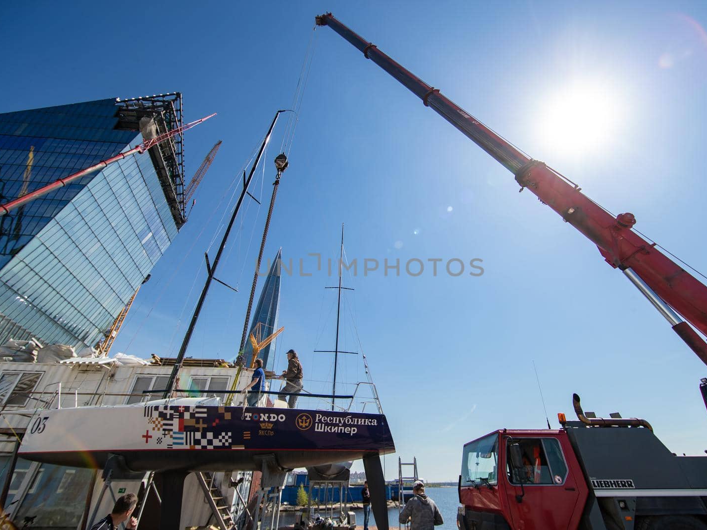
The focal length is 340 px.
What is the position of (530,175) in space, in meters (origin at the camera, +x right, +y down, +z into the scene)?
(4.90, -2.48, 9.23)

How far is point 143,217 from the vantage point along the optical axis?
2284 inches

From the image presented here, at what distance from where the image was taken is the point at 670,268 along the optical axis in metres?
7.09

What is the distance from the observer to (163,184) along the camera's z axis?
195ft

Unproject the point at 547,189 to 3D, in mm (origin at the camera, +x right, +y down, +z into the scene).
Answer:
(5268, -2029, 9037)

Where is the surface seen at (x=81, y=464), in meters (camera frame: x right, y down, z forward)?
(-5.27, 3.88, 6.88)

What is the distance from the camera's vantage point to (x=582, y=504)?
197 inches

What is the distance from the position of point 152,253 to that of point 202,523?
6406cm

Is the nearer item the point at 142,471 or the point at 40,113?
the point at 142,471

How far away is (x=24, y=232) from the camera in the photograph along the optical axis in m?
39.6

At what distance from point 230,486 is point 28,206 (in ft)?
156

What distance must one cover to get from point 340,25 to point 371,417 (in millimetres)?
18235

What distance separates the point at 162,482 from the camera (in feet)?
22.2

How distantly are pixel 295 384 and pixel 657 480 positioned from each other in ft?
22.3

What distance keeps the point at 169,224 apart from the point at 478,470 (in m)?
72.1

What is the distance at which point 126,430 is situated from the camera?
251 inches

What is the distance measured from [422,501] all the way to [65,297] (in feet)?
184

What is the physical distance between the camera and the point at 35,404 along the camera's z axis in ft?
41.1

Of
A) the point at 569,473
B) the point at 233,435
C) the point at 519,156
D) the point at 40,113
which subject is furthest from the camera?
the point at 40,113

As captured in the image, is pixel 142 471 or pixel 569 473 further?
pixel 142 471

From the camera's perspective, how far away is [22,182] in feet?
147

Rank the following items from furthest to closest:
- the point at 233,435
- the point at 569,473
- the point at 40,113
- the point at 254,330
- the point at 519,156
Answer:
1. the point at 40,113
2. the point at 254,330
3. the point at 519,156
4. the point at 233,435
5. the point at 569,473

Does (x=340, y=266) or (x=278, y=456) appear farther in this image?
(x=340, y=266)
